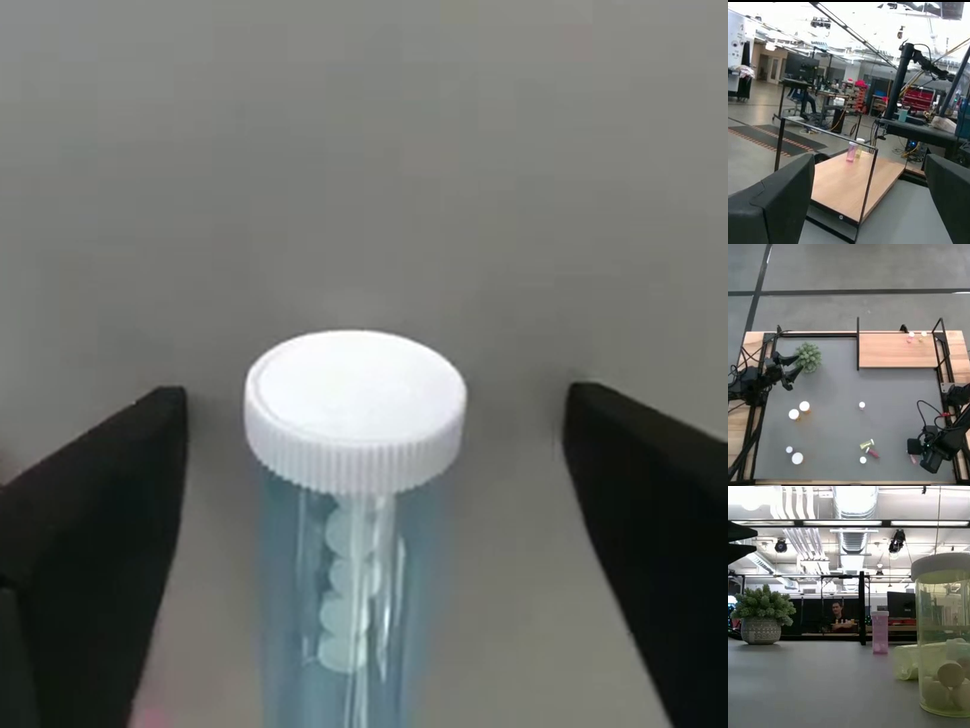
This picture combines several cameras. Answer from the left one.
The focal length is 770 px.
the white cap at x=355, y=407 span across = 1.0 inches
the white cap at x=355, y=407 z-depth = 3.4 inches
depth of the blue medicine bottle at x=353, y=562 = 4.0 inches
